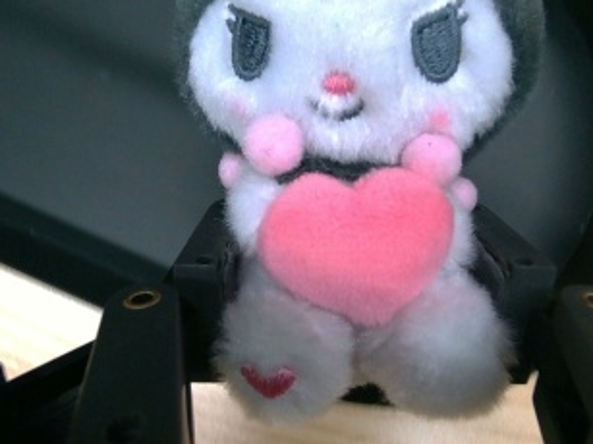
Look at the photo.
Would the pink heart at pixel x=354, y=238 make it through a 9.7 mm-wide passage?
a) Yes
b) No
b)
i need the depth for the small plush toy at pixel x=352, y=76
a) 198 mm
b) 107 mm
c) 58 mm
c)
The pink heart at pixel x=354, y=238 — depth?
a) 55 mm
b) 26 mm
a)
